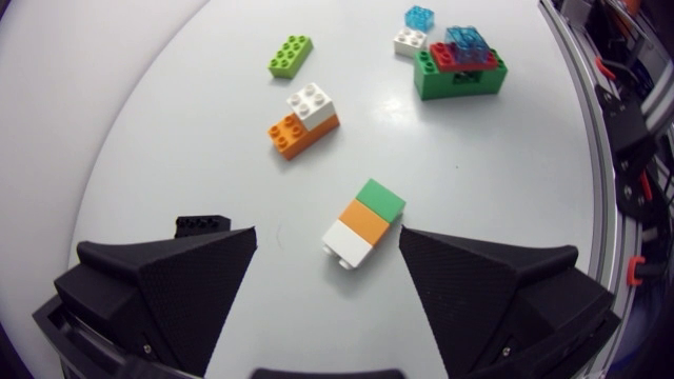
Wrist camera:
Given the small green plastic duplo brick located at <284, 66> and the orange brick located at <359, 217>, the farther one from the lens is the small green plastic duplo brick.
The distance between the lens and the white square located at <312, 105> is 20.0 centimeters.
End to end, the orange brick located at <359, 217> spans about 3.1 centimeters.
From the image, the width of the white square located at <312, 105> is estimated at 3.0 centimeters.
To fit around the orange brick located at <359, 217>, the fingers should spread 1.8 centimeters.
